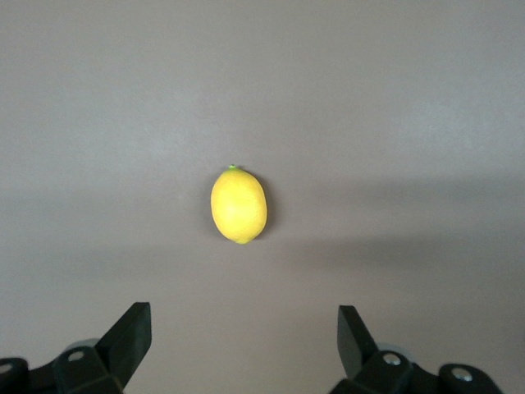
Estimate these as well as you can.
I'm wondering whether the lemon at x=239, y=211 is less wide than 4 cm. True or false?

False.

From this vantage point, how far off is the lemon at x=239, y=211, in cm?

35.2 cm.

